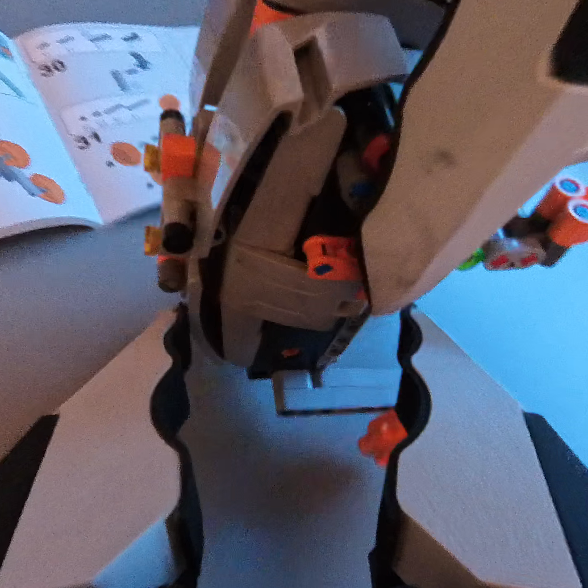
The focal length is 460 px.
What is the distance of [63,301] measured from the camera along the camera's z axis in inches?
7.56

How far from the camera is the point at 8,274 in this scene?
0.629 ft

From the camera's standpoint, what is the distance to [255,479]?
175mm

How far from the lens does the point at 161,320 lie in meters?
0.122

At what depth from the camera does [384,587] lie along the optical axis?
0.540ft

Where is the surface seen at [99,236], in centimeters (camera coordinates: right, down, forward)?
(-8.9, -2.4, 21.3)

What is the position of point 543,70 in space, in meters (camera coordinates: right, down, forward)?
(0.029, -0.025, 0.056)

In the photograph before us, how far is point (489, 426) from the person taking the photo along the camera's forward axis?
84 mm

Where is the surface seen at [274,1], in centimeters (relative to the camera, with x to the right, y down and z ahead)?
(-0.4, -5.5, 9.6)

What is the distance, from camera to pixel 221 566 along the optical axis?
156 mm

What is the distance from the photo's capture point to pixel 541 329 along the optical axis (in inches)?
10.26

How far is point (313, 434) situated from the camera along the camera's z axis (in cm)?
19.1
